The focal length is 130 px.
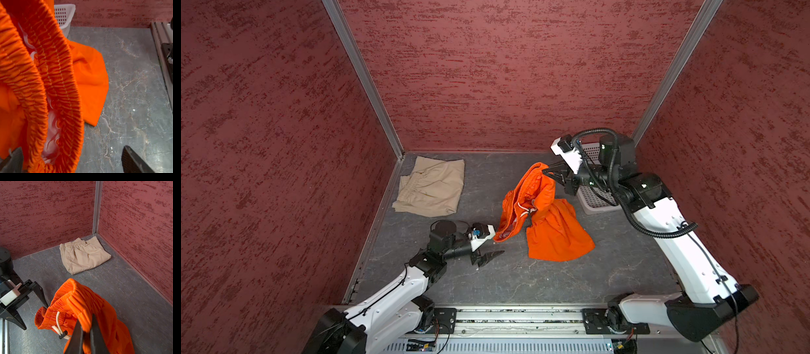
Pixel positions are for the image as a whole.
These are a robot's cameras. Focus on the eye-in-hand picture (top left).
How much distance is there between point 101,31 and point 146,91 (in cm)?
37.3

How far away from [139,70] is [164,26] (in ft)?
1.156

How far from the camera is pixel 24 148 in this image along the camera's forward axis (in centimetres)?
12.9

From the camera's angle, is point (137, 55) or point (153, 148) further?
point (137, 55)

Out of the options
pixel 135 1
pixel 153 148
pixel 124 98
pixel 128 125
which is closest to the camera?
pixel 153 148

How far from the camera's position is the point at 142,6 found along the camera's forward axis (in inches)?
24.16

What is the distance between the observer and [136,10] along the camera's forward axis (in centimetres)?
62.8

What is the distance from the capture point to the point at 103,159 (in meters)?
0.237

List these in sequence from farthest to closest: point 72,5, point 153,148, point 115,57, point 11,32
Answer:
point 72,5
point 115,57
point 153,148
point 11,32

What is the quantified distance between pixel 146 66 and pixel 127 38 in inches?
7.39

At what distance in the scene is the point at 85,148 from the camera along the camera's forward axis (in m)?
0.248

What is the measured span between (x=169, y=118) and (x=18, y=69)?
316 mm

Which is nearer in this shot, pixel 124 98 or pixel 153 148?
pixel 153 148

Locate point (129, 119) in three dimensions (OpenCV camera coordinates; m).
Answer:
(0.092, 0.066, 0.294)

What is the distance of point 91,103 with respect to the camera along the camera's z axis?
12.18 inches

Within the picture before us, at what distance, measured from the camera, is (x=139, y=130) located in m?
0.276

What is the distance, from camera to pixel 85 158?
0.778 ft

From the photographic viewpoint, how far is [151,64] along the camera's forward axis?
0.425 m

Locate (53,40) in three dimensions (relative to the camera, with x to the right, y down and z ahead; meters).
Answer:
(-0.029, -0.036, 0.104)

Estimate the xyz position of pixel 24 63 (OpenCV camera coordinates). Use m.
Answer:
(-0.045, -0.015, 0.086)

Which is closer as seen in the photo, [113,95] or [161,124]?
[161,124]

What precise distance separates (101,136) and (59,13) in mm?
559

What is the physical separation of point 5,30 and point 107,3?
67.0 centimetres
